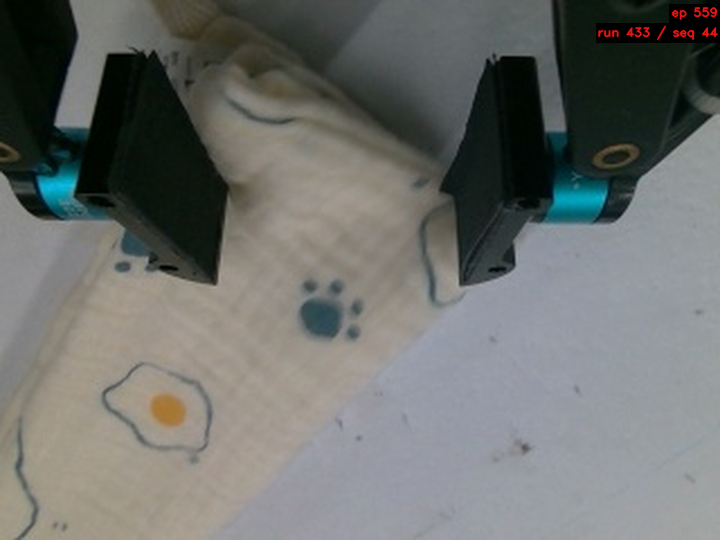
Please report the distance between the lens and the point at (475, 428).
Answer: I'd estimate 15cm.
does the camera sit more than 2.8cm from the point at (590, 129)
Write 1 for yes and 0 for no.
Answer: 1
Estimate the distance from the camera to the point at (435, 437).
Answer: Depth: 15cm.
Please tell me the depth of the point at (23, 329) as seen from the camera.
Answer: Roughly 15cm.
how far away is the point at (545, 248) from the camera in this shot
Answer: About 12cm.
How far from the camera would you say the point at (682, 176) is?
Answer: Maybe 11cm.
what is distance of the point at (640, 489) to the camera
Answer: The depth is 16cm.
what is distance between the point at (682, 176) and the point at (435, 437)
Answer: About 10cm apart.
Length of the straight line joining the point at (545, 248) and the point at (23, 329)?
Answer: About 15cm apart.
